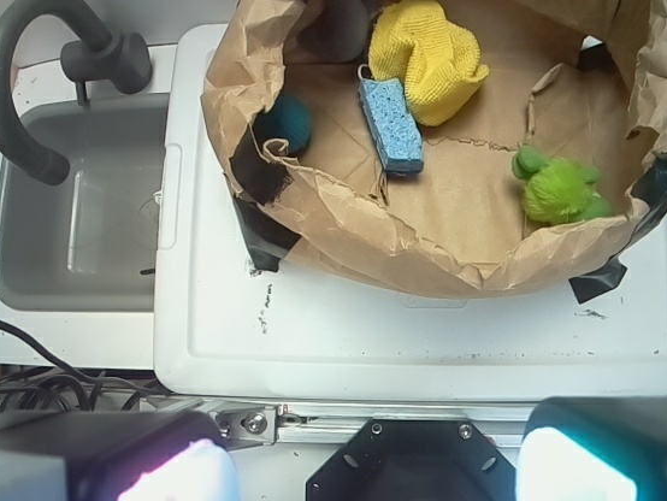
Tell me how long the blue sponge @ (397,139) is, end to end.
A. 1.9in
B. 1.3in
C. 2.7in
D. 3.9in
C
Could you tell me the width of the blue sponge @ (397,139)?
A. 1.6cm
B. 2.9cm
B
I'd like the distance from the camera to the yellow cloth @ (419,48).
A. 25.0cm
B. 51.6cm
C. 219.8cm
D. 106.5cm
A
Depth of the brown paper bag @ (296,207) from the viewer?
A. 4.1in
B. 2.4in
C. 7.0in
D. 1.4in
C
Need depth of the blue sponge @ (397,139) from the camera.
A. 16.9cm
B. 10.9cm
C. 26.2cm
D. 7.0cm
C
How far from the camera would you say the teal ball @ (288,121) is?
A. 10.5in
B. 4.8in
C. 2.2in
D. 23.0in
A
